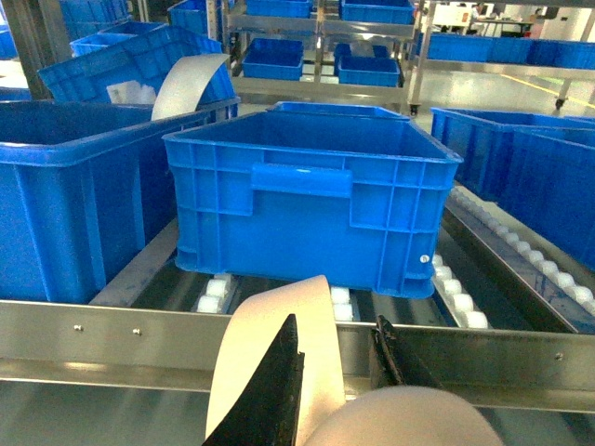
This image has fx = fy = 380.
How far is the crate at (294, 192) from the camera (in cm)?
40.7
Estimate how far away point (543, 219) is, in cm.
67.0
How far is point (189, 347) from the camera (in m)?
0.37
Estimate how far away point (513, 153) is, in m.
0.75
